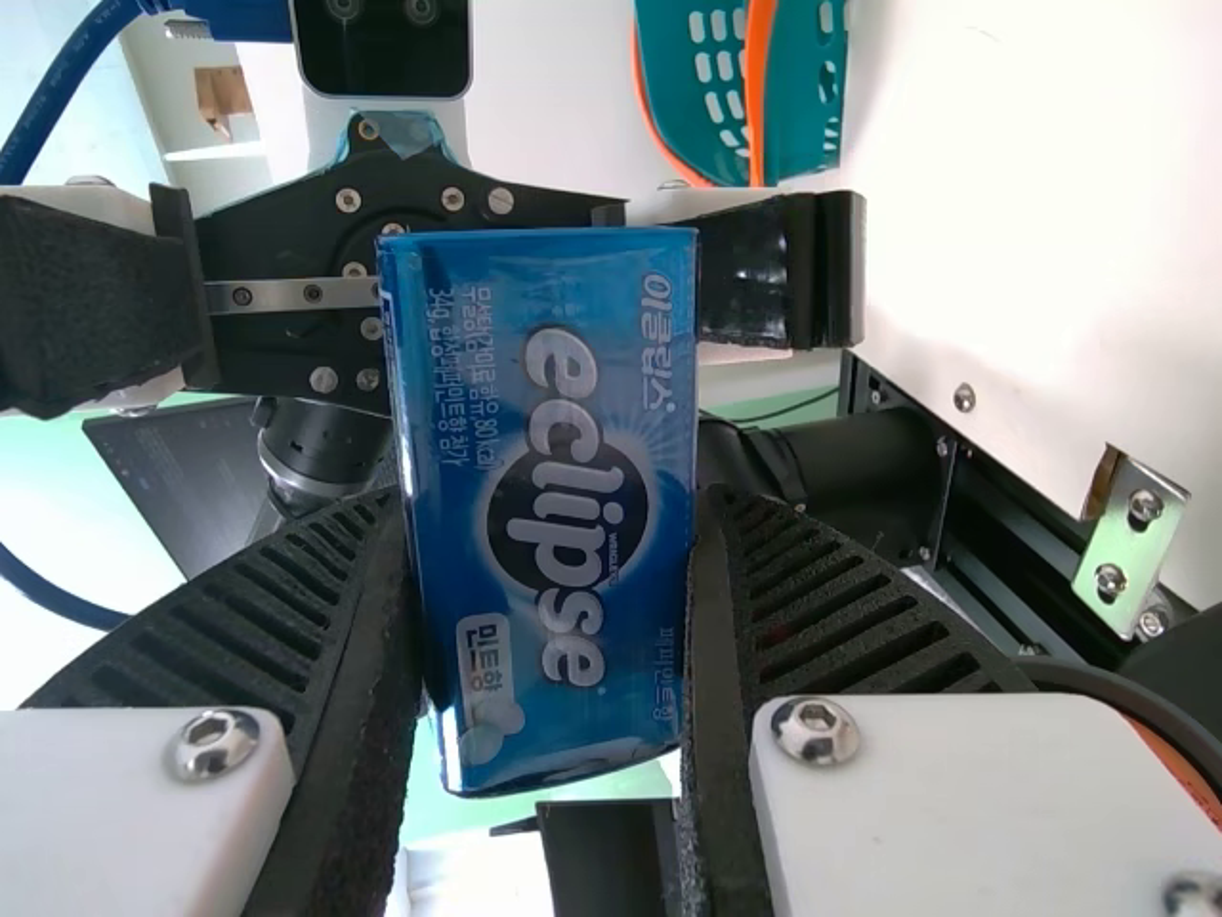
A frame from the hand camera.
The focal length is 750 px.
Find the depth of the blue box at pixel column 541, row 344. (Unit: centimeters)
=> approx. 9 cm
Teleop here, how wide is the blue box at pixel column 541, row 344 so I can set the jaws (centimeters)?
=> approx. 4 cm
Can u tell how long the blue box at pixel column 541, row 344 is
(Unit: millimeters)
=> approx. 72 mm
